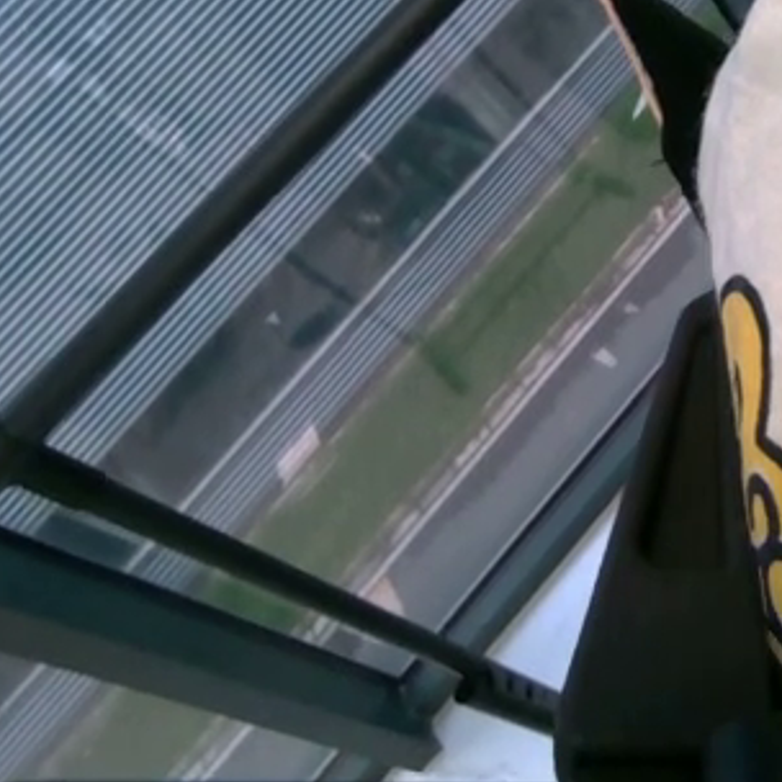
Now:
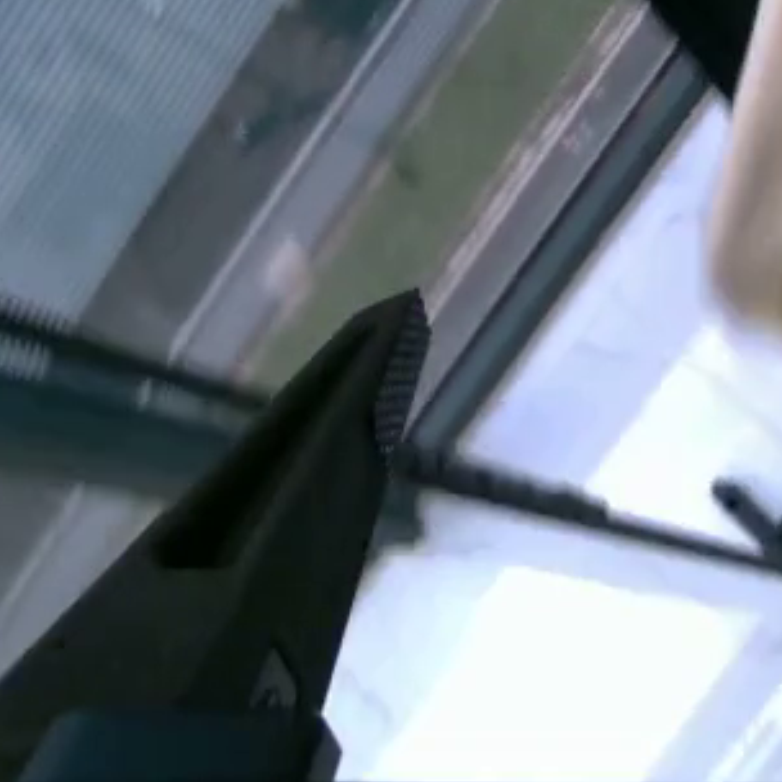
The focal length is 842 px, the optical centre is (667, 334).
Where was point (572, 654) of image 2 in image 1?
out of view
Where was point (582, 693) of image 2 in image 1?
out of view
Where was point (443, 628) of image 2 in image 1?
out of view
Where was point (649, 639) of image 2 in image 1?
out of view
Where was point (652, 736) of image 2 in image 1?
out of view
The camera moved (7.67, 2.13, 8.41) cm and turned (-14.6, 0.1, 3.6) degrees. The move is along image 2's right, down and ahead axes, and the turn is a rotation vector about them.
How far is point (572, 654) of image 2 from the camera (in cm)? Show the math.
In image 1: out of view, so can't triangulate
Depth by eye ≈ 127.7 cm
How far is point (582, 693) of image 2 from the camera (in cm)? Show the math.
In image 1: out of view, so can't triangulate
Depth by eye ≈ 124.4 cm
